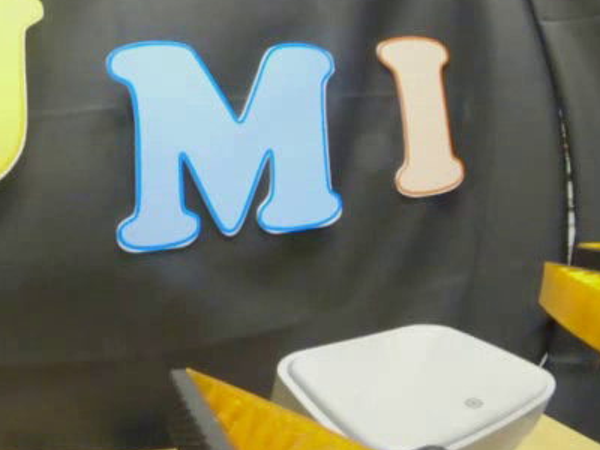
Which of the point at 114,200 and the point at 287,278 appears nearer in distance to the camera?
the point at 114,200

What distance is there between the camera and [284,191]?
2.483 ft

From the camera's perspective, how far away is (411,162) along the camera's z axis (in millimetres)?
874

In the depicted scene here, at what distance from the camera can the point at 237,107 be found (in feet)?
2.330

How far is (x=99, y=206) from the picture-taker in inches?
24.34

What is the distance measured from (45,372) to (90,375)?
69 millimetres

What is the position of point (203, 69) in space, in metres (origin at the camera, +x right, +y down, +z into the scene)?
(-0.132, -0.259, 0.670)

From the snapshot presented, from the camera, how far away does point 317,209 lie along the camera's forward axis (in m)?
0.791

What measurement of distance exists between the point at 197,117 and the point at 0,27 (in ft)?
1.065

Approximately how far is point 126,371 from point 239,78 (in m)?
0.533

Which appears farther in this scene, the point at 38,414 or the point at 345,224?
the point at 345,224

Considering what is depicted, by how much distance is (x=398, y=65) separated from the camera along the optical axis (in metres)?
0.845

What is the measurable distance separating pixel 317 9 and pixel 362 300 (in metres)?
0.563

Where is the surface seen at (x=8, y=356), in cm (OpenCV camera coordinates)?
(-39.7, 23.4, 58.3)

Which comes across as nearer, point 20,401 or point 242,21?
point 20,401

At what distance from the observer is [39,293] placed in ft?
1.944

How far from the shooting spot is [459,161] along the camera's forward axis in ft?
3.087
